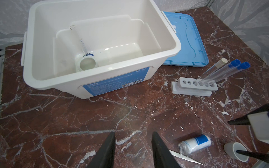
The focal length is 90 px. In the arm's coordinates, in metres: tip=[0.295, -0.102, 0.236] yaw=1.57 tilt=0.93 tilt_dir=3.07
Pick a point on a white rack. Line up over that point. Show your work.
White rack: at (189, 88)
Where the gripper would land: (126, 135)
Error right in the picture ≈ 0.218 m
Error up in the picture ≈ 0.135 m
Picture right, in the arm's axes = (cos(yaw), sin(yaw)) = (cos(1.57), sin(1.57)) = (0.001, 1.000)
Picture up, in the arm's axes = (-sin(yaw), cos(yaw)) = (-1.000, 0.001)
Move = error right × picture right + error up × picture up = 0.218 × (0.001, 1.000) + 0.135 × (-1.000, 0.001) = (-0.135, 0.218) m
Goal = tip + move = (0.295, -0.102) + (-0.135, 0.218) = (0.160, 0.116) m
Distance to move = √((-0.135)² + 0.218²) = 0.256 m
Lined up to begin with (within 0.02 m)? 0.256 ≥ 0.02, so no
